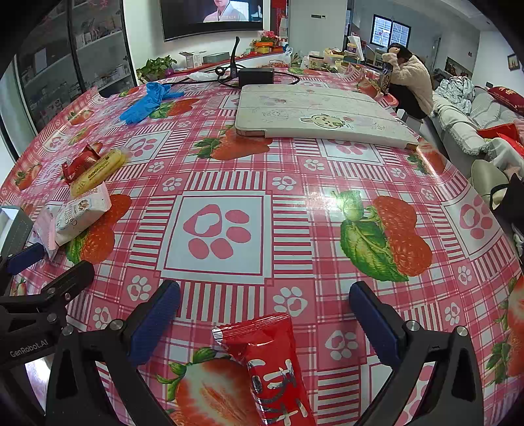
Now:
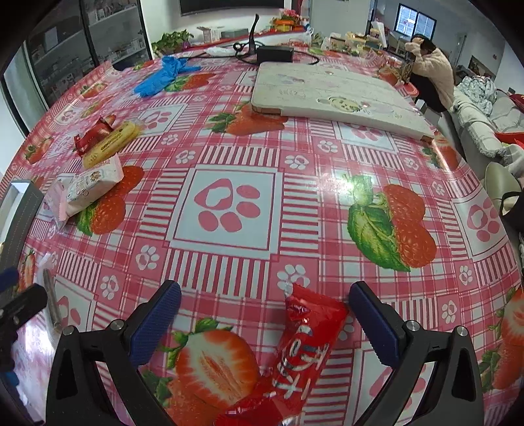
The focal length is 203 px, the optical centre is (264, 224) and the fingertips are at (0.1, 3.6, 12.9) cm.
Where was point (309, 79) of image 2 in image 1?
[291, 99]
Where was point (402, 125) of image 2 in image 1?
[386, 135]
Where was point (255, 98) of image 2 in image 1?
[239, 121]
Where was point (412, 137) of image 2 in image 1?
[396, 147]
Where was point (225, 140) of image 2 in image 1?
[211, 165]
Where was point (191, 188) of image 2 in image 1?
[180, 216]
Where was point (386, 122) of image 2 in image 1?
[369, 135]
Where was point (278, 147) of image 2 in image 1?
[265, 169]
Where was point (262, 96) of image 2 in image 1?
[246, 119]
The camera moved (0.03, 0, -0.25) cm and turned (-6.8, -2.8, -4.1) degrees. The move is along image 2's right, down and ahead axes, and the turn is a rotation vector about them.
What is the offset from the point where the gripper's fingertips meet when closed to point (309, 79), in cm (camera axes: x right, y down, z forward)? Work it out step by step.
Match in image 1: (291, 99)
Lens distortion: too large to triangulate
Depth by eye ≈ 23.0 cm
Right of the camera ≈ 6.4 cm
Down from the camera ≈ -20.6 cm
Offset = (right, down, depth) − fingertips = (6.4, -20.6, 23.0) − (0.1, 3.6, 12.9) = (6.3, -24.2, 10.1) cm
Between the fingers? no
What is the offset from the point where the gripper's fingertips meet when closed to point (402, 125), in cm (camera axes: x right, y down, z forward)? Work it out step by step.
Match in image 1: (386, 135)
Lens distortion: too large to triangulate
Depth by eye ≈ 18.1 cm
Right of the camera ≈ 16.8 cm
Down from the camera ≈ -12.0 cm
Offset = (right, down, depth) − fingertips = (16.8, -12.0, 18.1) − (0.1, 3.6, 12.9) = (16.7, -15.6, 5.2) cm
Between the fingers? no
